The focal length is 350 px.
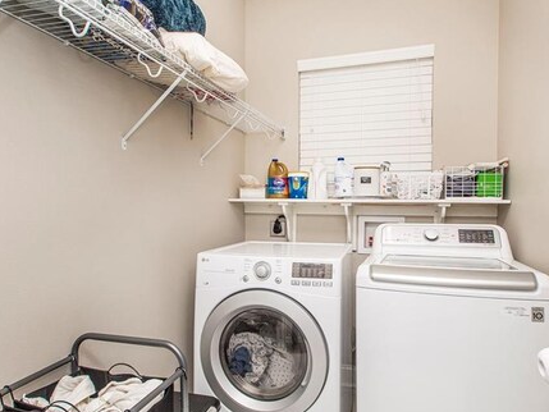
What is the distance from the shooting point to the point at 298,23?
2444mm

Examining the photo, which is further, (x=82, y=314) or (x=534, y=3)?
(x=534, y=3)

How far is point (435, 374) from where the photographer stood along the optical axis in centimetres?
127

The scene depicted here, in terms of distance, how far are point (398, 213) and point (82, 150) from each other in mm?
1755

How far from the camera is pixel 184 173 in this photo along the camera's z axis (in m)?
1.82

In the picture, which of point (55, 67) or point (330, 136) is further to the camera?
point (330, 136)

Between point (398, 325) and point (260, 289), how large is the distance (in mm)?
583

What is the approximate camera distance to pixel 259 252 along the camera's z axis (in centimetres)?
172

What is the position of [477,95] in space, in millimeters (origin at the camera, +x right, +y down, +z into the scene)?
(1231, -667, 2092)

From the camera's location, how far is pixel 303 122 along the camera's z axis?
2.44 metres

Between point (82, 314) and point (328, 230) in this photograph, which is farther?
point (328, 230)

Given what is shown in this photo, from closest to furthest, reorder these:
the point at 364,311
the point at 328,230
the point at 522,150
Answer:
the point at 364,311
the point at 522,150
the point at 328,230

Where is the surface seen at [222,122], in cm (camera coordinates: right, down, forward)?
(-33, -52, 221)

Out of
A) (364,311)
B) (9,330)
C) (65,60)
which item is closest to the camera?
(9,330)

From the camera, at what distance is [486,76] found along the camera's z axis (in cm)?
208

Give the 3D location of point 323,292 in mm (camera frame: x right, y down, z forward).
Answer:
(207, 364, 1466)

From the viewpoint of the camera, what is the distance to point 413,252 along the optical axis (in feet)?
5.76

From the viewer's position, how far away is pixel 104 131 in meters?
1.31

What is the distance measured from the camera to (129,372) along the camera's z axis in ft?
4.78

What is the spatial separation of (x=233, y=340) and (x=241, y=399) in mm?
252

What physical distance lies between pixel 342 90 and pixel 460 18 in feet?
2.64

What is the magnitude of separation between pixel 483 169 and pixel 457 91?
0.56 metres

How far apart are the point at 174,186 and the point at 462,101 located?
5.81ft
